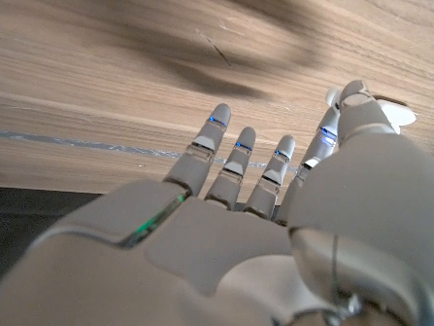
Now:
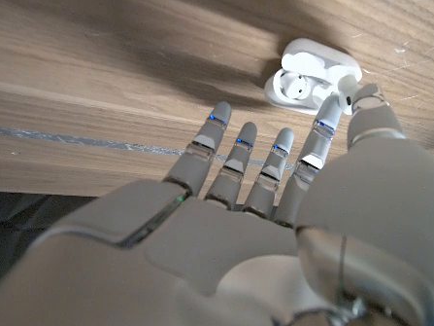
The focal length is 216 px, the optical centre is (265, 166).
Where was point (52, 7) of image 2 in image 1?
[247, 91]
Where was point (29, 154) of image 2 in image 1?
[156, 167]
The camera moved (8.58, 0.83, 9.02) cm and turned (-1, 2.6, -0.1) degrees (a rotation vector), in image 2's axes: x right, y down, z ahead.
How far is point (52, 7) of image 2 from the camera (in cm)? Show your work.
Same point in image 1: (247, 91)
Lens distortion: small, but non-square pixels can throw off triangulation
Estimated depth ≈ 11.5 cm
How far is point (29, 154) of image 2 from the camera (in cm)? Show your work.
Same point in image 1: (156, 167)
Lens distortion: small
With the camera's turn undone = (156, 167) rotated by (1, -2.6, 0.1) degrees = (143, 163)
Parallax in x = 143 − 29 = 114 px
Pixels from centre = 143 − 265 = -122 px
Depth = (focal length × move right − pixels from centre × move ahead) ÷ parallax = (216 × 8.58 − (-122) × 9.02) ÷ 114 = (1853.28 − (-1100.44)) ÷ 114 = 2953.72 ÷ 114 = 25.9 cm
